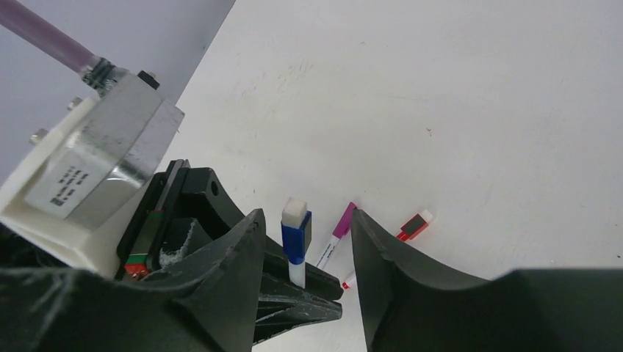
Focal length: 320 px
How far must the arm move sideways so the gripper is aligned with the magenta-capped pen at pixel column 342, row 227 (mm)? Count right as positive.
+35
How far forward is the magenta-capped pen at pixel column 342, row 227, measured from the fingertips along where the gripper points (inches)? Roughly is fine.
4
